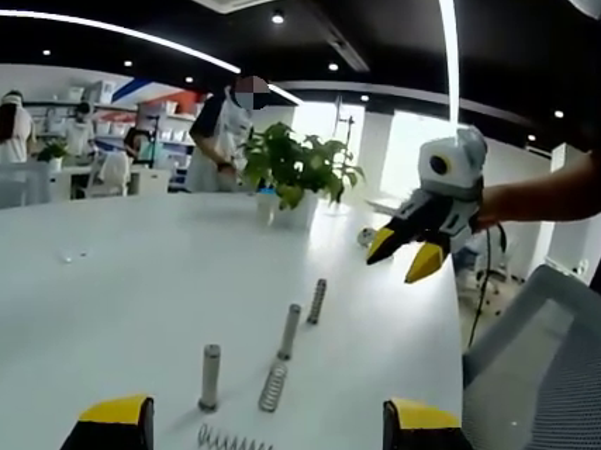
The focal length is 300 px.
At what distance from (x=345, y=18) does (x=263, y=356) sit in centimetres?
394.0

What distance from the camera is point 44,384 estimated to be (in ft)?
0.476

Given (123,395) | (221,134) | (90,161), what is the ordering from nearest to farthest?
1. (123,395)
2. (221,134)
3. (90,161)

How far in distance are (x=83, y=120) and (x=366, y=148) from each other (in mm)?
4403

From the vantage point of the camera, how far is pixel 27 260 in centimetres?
33.9

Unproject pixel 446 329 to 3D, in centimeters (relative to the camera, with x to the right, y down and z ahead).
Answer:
(23.5, 15.6, 40.7)

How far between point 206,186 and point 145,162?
8.403 feet

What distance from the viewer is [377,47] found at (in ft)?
11.803

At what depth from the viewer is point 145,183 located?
2790 millimetres

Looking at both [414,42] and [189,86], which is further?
[189,86]

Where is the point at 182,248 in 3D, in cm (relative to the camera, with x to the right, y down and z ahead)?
(-23.4, 4.3, 55.5)

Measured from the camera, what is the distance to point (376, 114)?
485.9cm

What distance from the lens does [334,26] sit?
3.115 meters

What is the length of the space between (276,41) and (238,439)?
4758 mm

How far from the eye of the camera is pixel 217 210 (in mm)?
1048

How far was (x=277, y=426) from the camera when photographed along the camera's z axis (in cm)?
18.5

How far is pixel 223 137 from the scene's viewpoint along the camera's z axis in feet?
4.963

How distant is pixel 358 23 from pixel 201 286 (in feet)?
12.790

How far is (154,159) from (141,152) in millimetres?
208

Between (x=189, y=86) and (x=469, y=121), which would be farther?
(x=189, y=86)

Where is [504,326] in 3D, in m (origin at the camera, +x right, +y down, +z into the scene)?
(0.271, 0.120, 0.304)

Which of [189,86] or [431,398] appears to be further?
[189,86]

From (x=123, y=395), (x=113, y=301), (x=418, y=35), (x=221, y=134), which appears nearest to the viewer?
(x=123, y=395)
